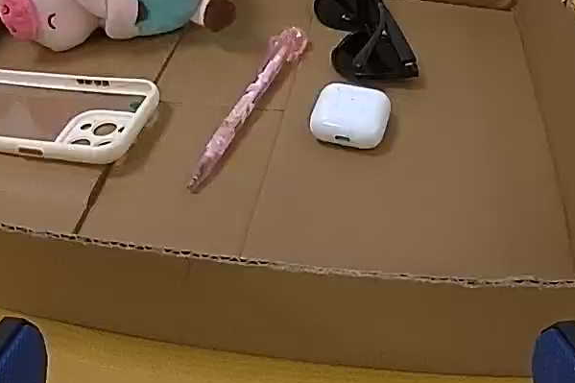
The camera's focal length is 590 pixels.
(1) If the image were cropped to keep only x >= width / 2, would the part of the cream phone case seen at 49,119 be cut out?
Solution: Yes
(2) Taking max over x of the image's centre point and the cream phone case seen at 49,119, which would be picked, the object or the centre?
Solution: The centre
